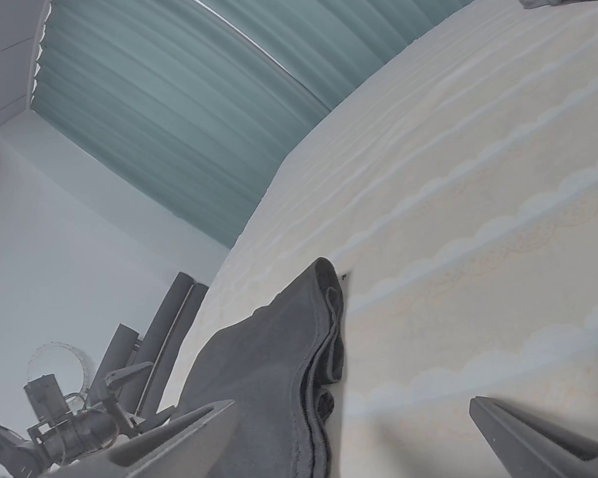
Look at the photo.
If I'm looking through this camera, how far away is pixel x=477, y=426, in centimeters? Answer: 6.5
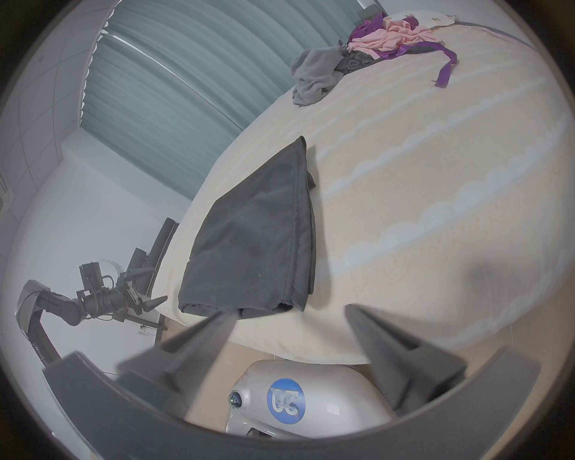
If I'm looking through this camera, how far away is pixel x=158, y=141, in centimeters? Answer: 149.6
